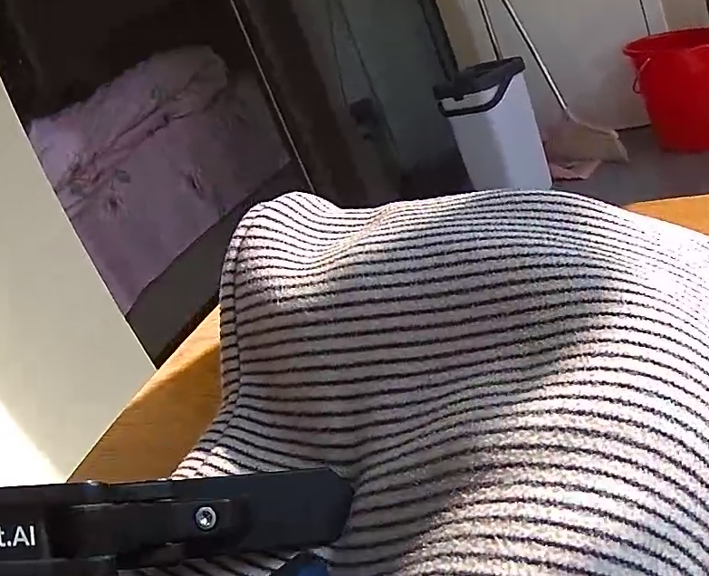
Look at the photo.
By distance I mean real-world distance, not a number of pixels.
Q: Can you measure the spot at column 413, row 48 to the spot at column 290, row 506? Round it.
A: 2.2 m.
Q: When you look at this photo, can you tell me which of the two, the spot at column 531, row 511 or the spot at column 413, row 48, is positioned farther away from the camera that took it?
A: The spot at column 413, row 48.
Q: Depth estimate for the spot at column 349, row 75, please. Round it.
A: 2.1 m.
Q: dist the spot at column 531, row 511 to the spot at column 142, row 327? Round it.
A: 1.7 m.
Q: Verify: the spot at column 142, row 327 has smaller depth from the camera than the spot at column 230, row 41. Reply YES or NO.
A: YES.
